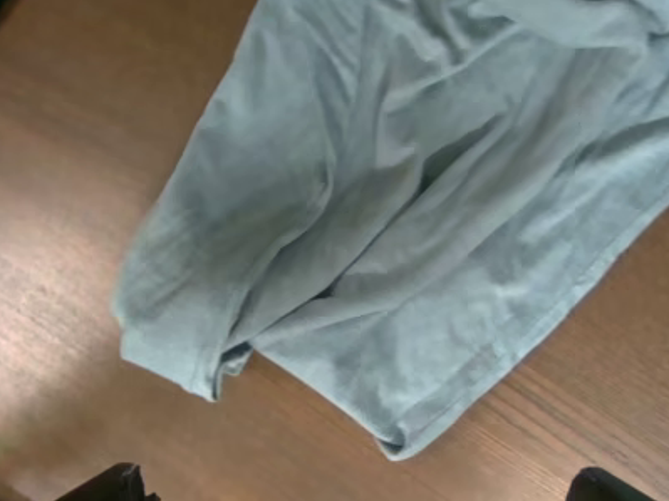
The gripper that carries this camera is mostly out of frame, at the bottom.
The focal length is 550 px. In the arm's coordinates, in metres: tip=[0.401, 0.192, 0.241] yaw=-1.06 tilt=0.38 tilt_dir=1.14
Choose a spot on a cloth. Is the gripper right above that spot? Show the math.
Cloth: pixel (448, 139)
Where the gripper would land: (451, 305)
Error right in the picture ~ -0.004 m
Error up in the picture ~ 0.099 m
Picture right, in the arm's axes = (cos(yaw), sin(yaw)) = (cos(-1.06), sin(-1.06)) = (0.489, -0.872)
Picture up, in the arm's axes = (-sin(yaw), cos(yaw)) = (0.872, 0.489)
Move = error right * picture right + error up * picture up = -0.004 * (0.489, -0.872) + 0.099 * (0.872, 0.489) = (0.084, 0.052) m
New position = tip + move = (0.401, 0.192) + (0.084, 0.052) = (0.485, 0.244) m
Length of the move = sqrt(0.084**2 + 0.052**2) = 0.099 m
Lined up (within 0.02 m)? 0.099 >= 0.02, so no
